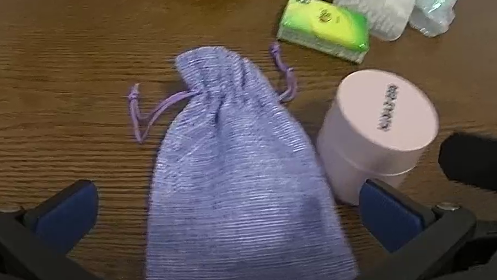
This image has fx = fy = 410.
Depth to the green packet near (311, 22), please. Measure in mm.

295 mm

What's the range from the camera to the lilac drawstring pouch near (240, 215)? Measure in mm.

173 mm

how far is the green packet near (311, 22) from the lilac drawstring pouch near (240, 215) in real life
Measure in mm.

168 mm

